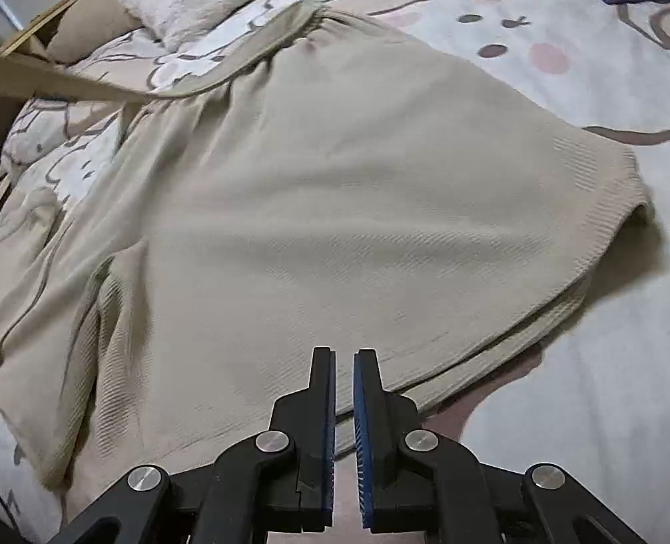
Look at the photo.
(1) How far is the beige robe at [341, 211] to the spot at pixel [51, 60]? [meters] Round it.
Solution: Around 1.27 meters
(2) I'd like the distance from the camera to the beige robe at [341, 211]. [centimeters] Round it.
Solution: Around 23 centimeters
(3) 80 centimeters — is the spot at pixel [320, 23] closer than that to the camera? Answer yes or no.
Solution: Yes
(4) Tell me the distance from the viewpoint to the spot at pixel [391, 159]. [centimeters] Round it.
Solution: Around 23 centimeters
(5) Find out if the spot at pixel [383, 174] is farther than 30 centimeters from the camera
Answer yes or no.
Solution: No
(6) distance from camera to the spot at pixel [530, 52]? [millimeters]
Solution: Around 256 millimeters
